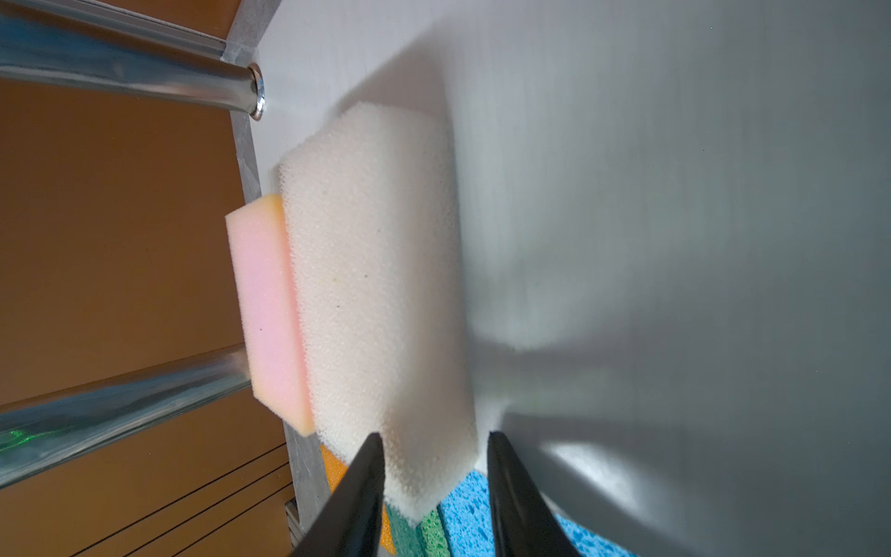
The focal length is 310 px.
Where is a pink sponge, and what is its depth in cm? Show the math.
Location: (267, 309)
Edges: (252, 202), (287, 421)
Apparent span = √((287 - 252)² + (421 - 202)²) = 222 px
True span ≈ 9.9 cm
Depth = focal length × true span / apparent span = 310 × 9.9 / 222 = 13.8 cm
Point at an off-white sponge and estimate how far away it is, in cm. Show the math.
Location: (376, 289)
Edges: (360, 103), (398, 508)
Apparent span = √((398 - 360)² + (508 - 103)²) = 407 px
True span ≈ 11.2 cm
Depth = focal length × true span / apparent span = 310 × 11.2 / 407 = 8.5 cm
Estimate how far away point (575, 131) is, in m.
0.07
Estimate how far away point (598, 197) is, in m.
0.07
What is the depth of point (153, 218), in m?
0.44
